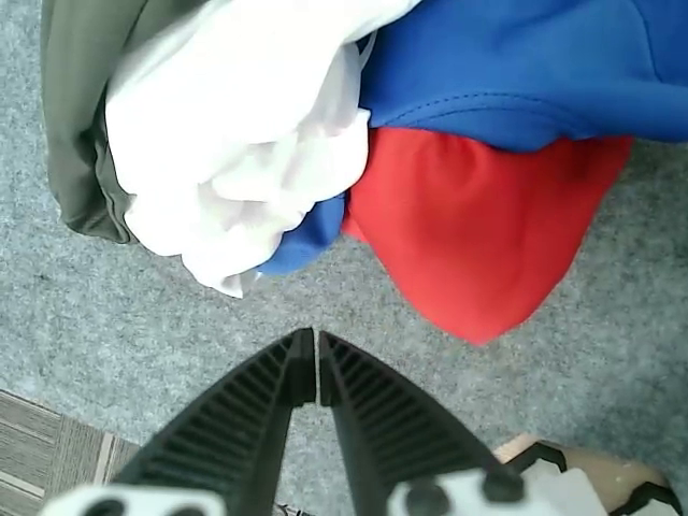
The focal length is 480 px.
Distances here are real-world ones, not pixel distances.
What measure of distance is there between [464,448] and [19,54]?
0.951 ft

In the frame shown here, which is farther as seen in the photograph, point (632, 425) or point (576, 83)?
point (632, 425)

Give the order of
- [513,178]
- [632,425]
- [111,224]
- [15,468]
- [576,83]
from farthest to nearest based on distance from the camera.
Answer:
[15,468], [632,425], [111,224], [513,178], [576,83]

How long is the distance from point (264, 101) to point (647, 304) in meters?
0.197

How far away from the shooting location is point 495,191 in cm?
16.4

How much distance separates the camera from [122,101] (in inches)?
6.07

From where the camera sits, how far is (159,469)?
8.3cm

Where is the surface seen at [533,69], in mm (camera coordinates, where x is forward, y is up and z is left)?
(145, 56, -57)

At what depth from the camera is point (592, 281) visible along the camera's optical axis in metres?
0.225

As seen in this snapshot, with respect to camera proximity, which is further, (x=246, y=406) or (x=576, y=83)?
(x=576, y=83)

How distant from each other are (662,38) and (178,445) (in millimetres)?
198

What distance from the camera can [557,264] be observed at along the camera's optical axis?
0.576 feet

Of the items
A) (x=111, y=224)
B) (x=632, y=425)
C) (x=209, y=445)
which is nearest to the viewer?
(x=209, y=445)

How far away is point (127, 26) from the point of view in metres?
0.137

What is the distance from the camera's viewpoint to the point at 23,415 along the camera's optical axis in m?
1.151

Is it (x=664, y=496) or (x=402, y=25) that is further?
(x=664, y=496)

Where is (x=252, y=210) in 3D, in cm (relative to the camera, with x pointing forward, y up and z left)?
(18.3, 1.8, 3.4)

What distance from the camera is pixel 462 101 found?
0.152 metres

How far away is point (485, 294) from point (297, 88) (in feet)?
0.324

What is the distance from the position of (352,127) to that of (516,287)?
81mm

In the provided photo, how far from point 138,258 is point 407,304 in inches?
5.77

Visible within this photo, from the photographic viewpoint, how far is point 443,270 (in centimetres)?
17.6

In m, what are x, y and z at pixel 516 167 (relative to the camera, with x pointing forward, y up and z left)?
(0.166, 0.031, -0.059)
